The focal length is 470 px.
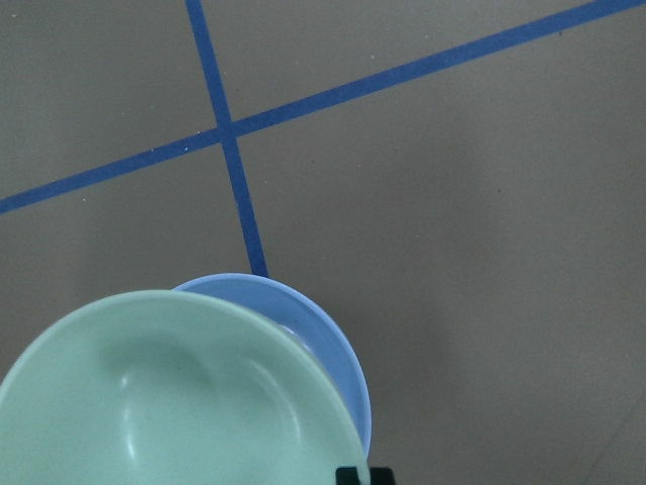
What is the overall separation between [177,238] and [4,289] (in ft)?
0.442

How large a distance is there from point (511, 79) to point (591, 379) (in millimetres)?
170

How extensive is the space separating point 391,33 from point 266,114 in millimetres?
88

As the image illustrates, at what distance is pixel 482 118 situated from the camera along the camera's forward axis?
0.863ft

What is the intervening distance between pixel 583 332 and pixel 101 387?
23.8 cm

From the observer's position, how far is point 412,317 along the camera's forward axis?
268 millimetres

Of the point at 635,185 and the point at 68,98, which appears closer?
the point at 635,185

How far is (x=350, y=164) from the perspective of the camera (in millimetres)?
277

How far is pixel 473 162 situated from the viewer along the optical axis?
263 mm

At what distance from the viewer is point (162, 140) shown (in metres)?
0.302

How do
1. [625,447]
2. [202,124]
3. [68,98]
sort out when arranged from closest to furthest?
[625,447] < [202,124] < [68,98]

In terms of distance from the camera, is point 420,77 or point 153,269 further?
point 153,269

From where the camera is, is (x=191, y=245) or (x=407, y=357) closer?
(x=407, y=357)

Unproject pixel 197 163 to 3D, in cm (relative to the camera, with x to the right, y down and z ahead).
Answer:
(-8.0, -4.9, 29.7)

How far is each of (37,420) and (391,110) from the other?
8.98 inches

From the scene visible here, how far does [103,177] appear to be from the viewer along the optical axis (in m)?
0.310

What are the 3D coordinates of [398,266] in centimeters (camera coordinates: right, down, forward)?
(4.4, 1.5, 27.0)

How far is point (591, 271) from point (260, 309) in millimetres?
182

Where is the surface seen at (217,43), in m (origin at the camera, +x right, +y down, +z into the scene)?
(-0.067, -0.125, 0.296)

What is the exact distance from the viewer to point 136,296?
0.556ft

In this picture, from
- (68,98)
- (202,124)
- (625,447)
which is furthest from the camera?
(68,98)

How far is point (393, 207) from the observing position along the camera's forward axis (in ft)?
0.891

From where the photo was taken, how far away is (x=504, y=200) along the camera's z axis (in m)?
0.260
